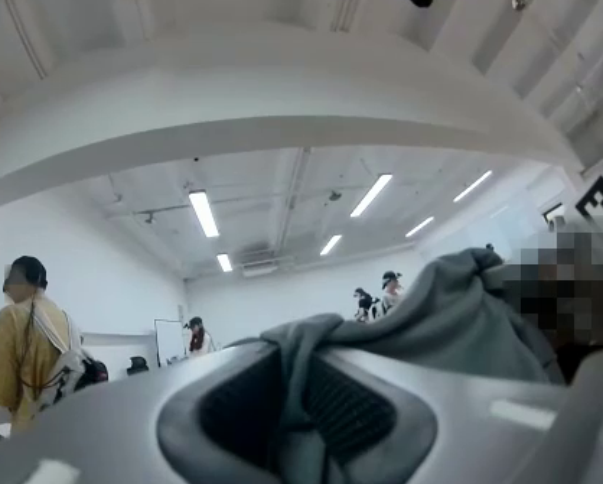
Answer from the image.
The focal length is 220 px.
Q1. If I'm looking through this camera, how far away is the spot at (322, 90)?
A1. 115.6 centimeters.

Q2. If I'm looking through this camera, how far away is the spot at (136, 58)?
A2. 99.7 centimeters.

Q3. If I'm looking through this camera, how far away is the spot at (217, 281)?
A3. 541.8 centimeters.

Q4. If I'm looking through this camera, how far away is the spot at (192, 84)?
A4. 97.8 centimeters.

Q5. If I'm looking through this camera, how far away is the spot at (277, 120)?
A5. 101.3 centimeters.

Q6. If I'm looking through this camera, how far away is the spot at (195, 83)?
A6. 98.7 centimeters.

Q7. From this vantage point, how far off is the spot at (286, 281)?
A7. 581.4 centimeters.

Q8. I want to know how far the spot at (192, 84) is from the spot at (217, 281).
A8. 509.4 centimeters.

